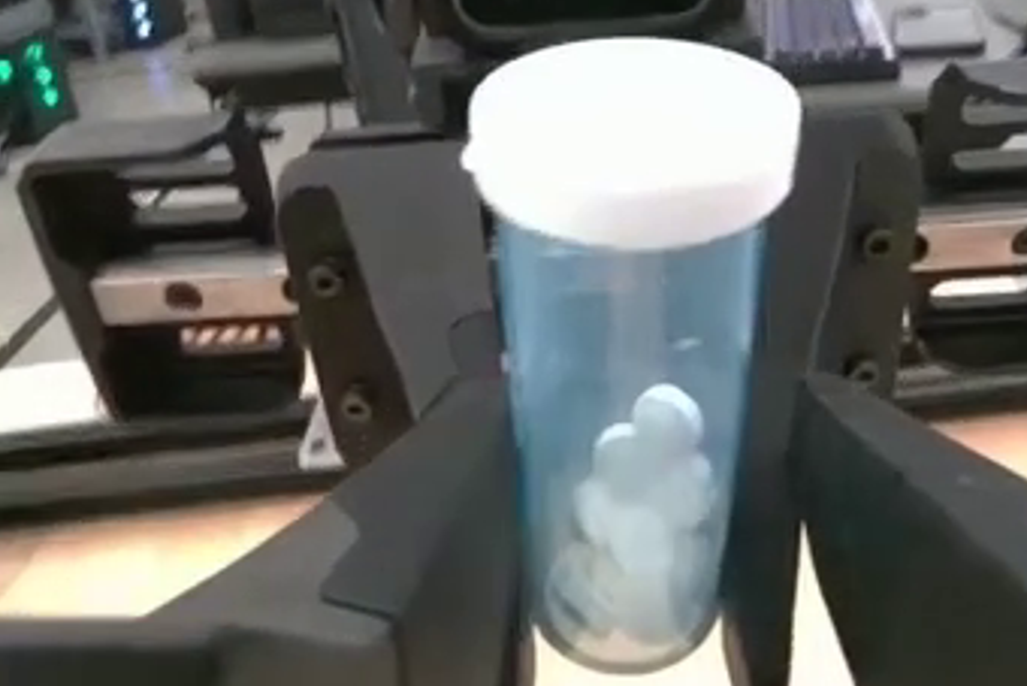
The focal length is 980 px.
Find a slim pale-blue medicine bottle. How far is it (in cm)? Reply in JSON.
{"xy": [635, 131], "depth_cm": 8.0}
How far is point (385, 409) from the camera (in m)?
0.16
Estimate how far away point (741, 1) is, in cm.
16.0
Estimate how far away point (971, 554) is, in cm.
6.8
